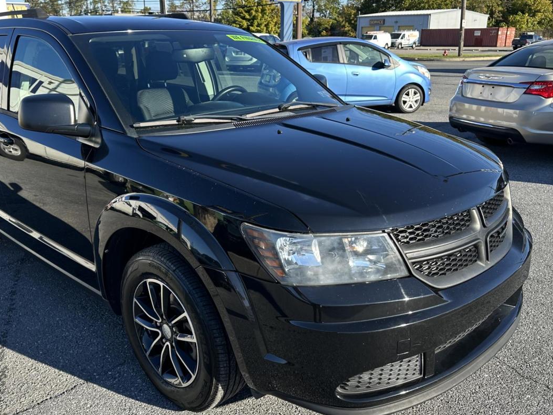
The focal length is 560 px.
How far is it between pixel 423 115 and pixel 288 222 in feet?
32.7

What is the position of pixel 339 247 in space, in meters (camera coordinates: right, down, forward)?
(0.23, 0.15, 2.09)

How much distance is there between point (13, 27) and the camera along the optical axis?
11.8 ft

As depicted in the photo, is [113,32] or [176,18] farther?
[176,18]

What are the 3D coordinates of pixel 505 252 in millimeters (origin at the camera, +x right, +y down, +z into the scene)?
(1050, 206, 2639)

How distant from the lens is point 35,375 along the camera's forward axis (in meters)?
2.97

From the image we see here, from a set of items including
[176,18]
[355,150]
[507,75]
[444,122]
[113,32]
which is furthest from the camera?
[444,122]

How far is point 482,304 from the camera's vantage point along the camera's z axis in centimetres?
234

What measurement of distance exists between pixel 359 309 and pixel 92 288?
1654mm

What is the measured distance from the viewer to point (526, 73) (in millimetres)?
7210

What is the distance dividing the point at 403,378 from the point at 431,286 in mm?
388

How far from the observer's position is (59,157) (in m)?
2.96

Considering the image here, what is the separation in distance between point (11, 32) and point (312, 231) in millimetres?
2690

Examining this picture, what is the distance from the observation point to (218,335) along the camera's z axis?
2289 mm

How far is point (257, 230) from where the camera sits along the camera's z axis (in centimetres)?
209

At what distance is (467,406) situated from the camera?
8.99ft

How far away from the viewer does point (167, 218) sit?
236cm

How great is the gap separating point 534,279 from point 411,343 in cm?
240

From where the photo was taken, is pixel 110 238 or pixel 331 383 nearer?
pixel 331 383

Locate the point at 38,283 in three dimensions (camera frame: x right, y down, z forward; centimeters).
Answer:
(-178, 56, 406)

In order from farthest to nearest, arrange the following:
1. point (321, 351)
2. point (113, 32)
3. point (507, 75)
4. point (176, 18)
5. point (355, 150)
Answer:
point (507, 75)
point (176, 18)
point (113, 32)
point (355, 150)
point (321, 351)

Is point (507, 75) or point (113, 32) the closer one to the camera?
point (113, 32)

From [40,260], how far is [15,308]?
1.53 ft
